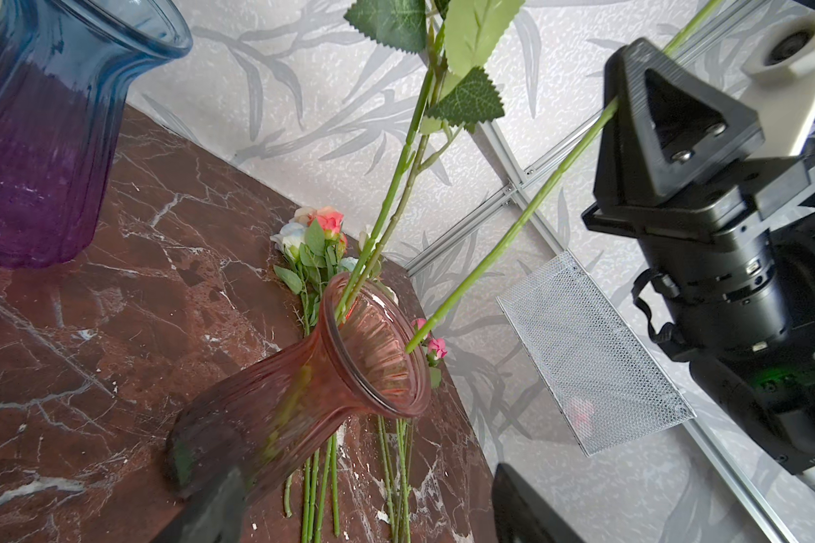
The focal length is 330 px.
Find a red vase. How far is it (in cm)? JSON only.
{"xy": [258, 423], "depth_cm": 23.6}
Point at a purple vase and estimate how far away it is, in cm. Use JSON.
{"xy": [9, 173], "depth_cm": 22.2}
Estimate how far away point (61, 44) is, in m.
0.183
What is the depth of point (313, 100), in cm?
59.9
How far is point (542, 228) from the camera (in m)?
0.832
